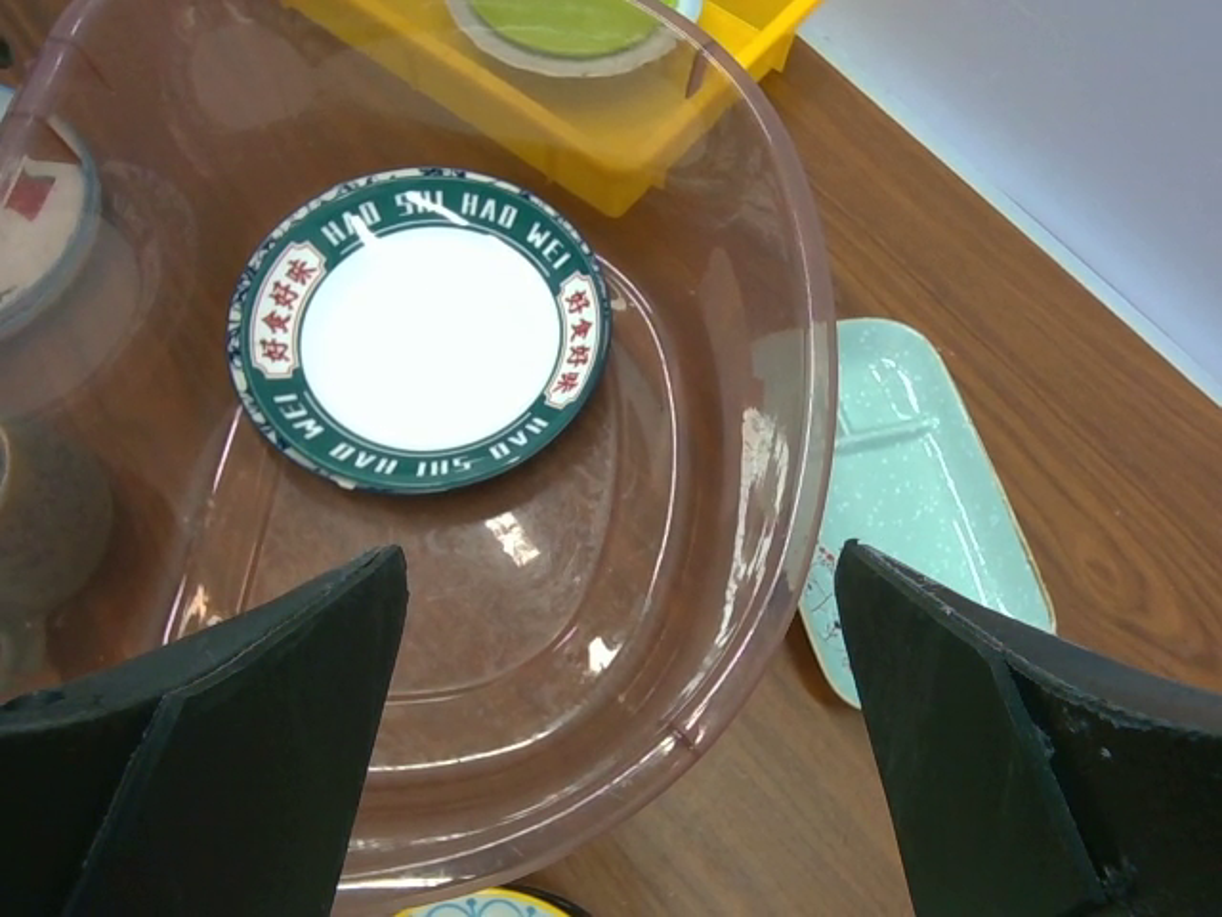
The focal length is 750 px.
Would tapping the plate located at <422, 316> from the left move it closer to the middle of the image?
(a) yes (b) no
a
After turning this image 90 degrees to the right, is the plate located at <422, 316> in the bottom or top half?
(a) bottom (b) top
b
